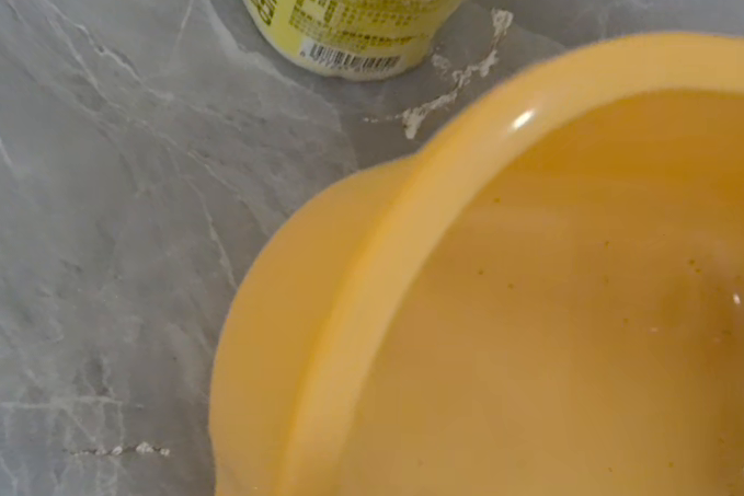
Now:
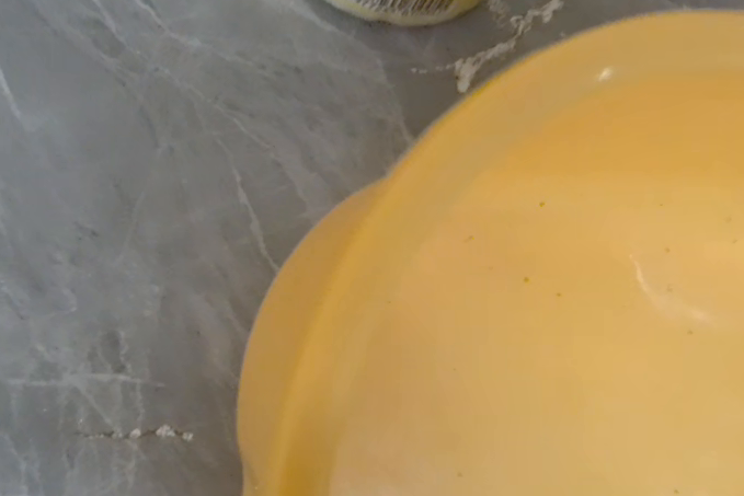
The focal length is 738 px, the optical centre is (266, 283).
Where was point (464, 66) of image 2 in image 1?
[411, 115]
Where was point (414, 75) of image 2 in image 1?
[367, 124]
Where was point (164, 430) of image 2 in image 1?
[143, 447]
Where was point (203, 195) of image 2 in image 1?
[177, 233]
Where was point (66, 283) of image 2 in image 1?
[53, 314]
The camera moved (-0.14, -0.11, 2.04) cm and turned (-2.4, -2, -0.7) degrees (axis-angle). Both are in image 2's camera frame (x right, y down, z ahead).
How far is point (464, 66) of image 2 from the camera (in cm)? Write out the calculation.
Same point in image 1: (411, 115)
Lens distortion: small, but non-square pixels can throw off triangulation
Estimated depth ~ 20.8 cm
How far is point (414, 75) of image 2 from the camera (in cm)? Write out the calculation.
Same point in image 1: (367, 124)
Lens distortion: small, but non-square pixels can throw off triangulation
Estimated depth ~ 20.5 cm
